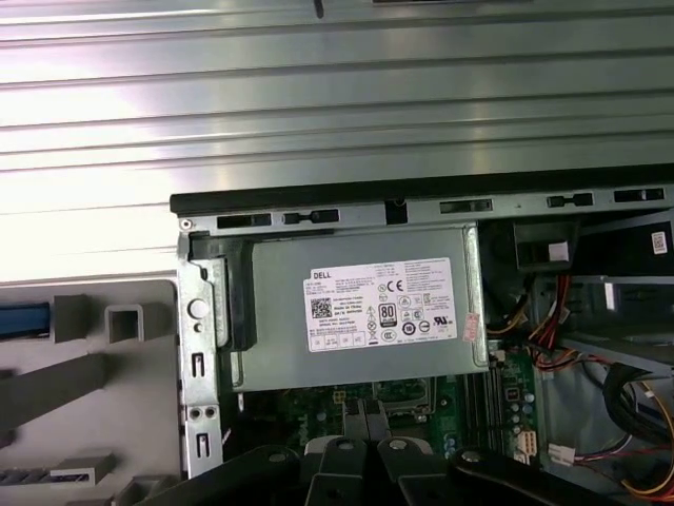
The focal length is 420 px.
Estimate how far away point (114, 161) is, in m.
0.374
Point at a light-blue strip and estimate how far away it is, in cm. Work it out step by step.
Pixel: (24, 320)
Endpoints: (24, 304), (26, 338)
Size in the image = sqrt((26 - 24)^2 + (338 - 304)^2) = 34 px
True size: about 2.5 cm
Depth = focal length * true size / size in the image = 420 * 2.5 / 34 = 30.9 cm
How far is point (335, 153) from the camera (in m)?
0.381
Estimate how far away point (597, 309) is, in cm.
36.5
